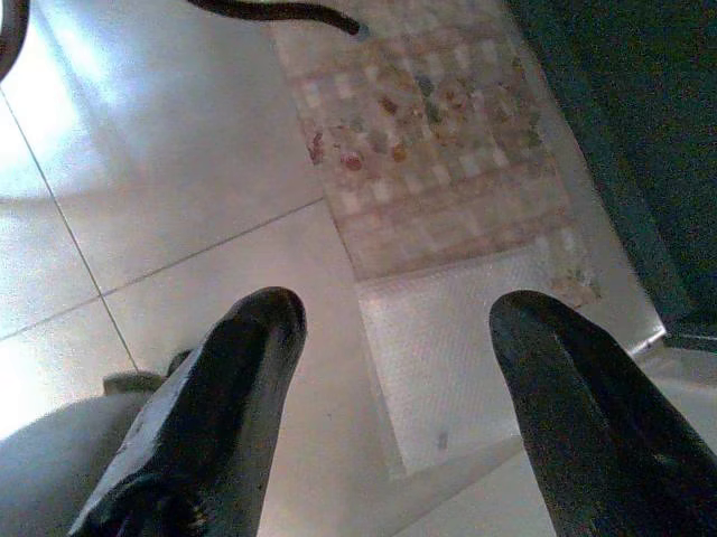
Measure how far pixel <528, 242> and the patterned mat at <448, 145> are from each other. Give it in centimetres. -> 21 centimetres
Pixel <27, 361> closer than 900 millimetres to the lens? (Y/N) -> Y
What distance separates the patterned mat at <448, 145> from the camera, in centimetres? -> 73 centimetres
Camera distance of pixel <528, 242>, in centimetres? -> 74 centimetres
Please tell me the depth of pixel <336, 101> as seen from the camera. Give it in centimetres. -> 69 centimetres
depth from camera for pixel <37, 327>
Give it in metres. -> 0.59 metres
